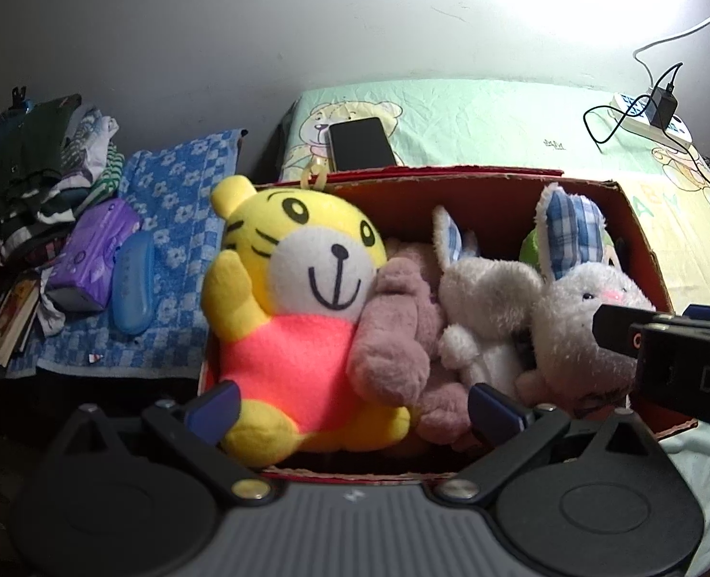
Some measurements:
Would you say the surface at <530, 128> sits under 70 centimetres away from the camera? yes
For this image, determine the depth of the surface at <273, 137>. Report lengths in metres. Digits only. 0.635
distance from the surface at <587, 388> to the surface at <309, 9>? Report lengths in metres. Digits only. 0.582
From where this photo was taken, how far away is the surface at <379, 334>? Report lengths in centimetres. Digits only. 17.8
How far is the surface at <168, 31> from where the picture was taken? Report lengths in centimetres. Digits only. 41.3
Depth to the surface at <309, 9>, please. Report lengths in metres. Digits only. 0.420
